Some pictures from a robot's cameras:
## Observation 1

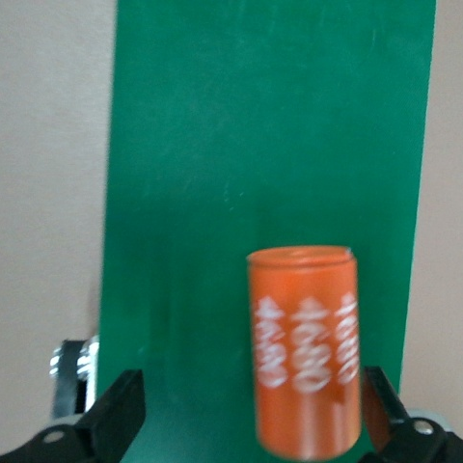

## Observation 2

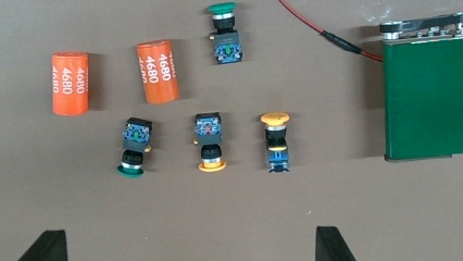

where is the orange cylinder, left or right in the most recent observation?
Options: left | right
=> left
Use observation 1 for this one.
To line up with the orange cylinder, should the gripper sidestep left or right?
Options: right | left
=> right
